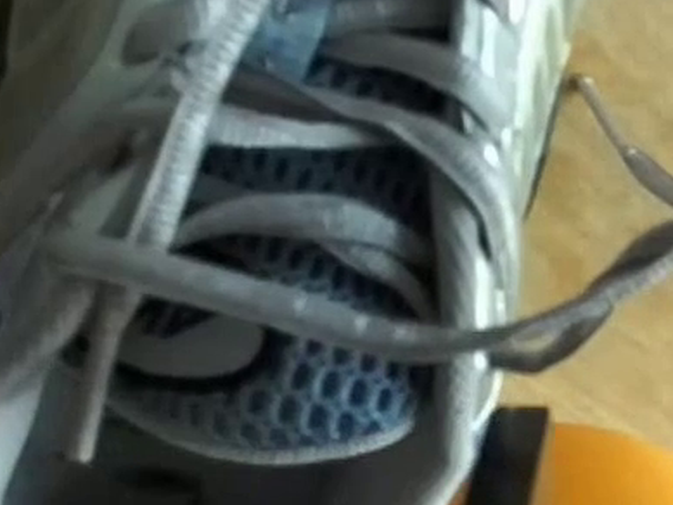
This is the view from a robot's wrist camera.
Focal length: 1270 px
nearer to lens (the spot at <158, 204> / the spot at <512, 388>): The spot at <158, 204>.
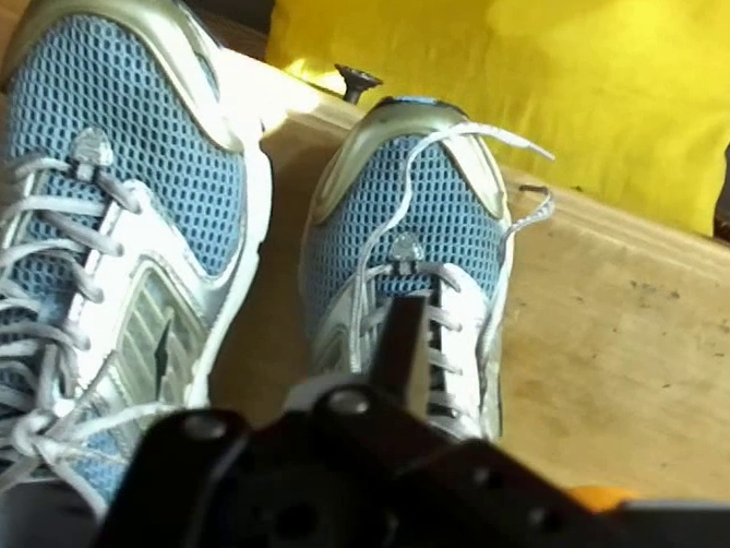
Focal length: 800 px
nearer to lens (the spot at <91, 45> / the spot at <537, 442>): The spot at <91, 45>.
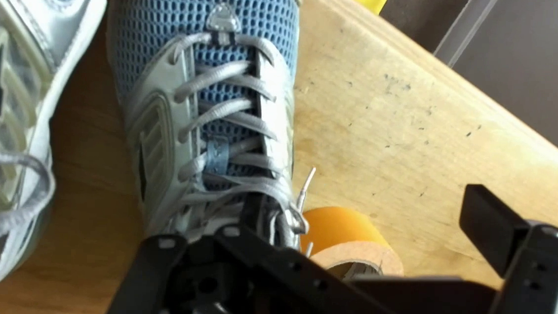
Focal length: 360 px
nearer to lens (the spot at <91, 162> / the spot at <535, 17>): The spot at <91, 162>.
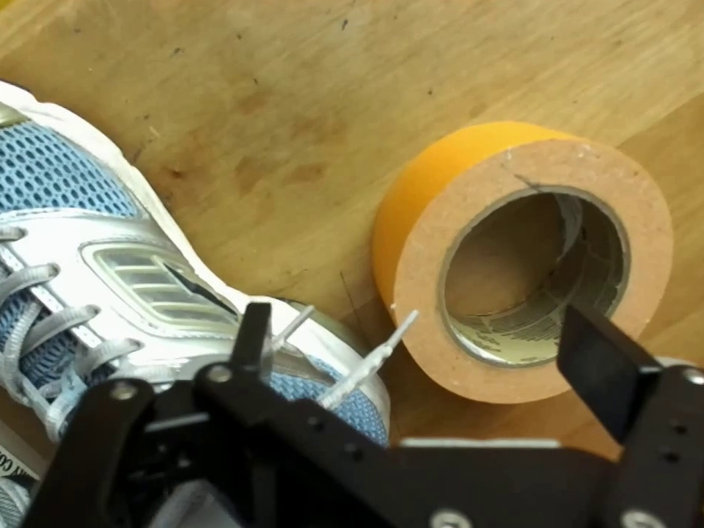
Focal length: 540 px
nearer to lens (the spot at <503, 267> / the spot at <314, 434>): The spot at <314, 434>.
